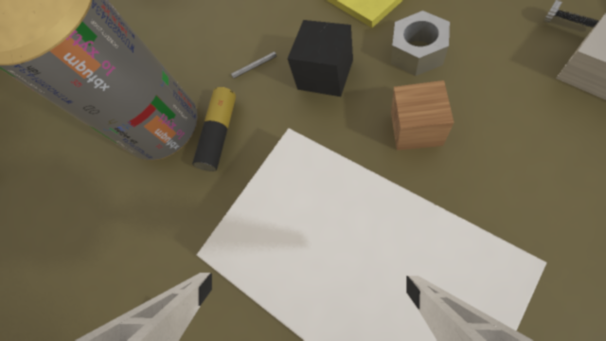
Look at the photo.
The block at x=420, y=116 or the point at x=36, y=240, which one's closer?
I'd say the block at x=420, y=116.
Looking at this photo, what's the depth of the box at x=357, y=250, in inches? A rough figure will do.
Roughly 7 in.
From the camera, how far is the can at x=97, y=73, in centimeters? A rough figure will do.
It's about 18 cm away.
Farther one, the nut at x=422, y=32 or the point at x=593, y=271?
It's the nut at x=422, y=32.
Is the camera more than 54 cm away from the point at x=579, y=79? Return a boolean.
False
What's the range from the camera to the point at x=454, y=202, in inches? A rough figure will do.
About 8 in.
